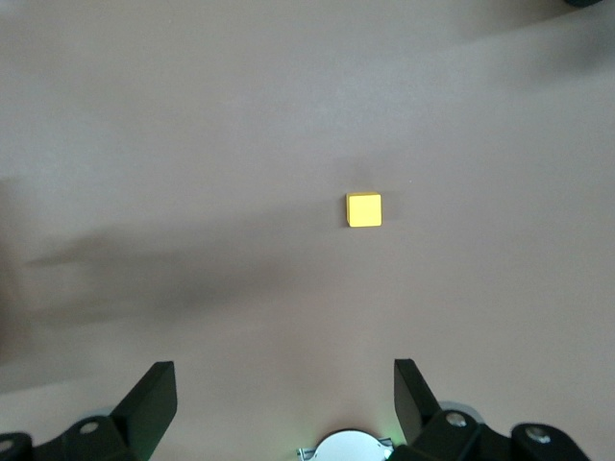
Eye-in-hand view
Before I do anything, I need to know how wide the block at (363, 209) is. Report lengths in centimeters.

5.6

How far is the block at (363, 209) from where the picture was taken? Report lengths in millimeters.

587

